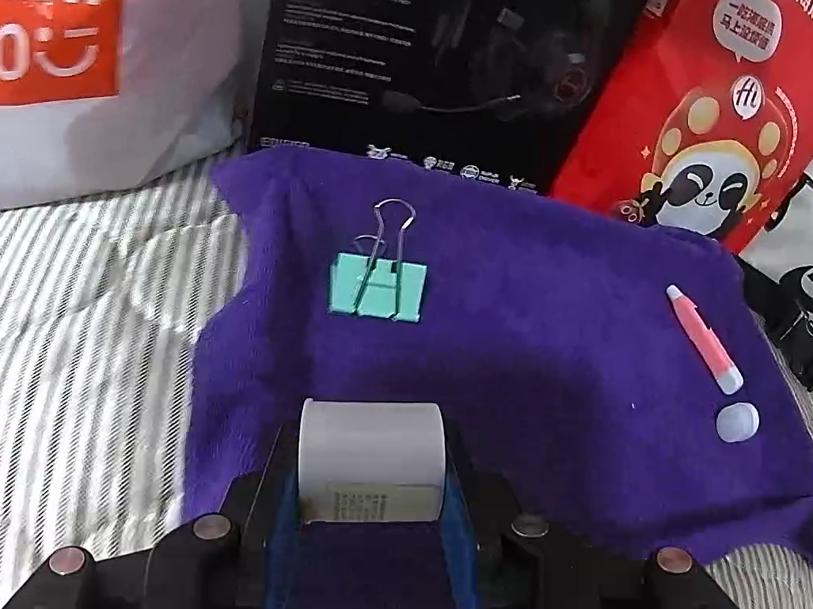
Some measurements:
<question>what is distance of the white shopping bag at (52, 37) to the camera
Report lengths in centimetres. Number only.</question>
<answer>13.4</answer>
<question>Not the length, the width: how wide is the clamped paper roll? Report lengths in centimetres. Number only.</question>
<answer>3.1</answer>
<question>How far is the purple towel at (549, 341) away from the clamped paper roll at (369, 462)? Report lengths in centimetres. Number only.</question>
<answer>17.3</answer>
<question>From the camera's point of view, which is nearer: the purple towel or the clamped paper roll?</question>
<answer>clamped paper roll</answer>
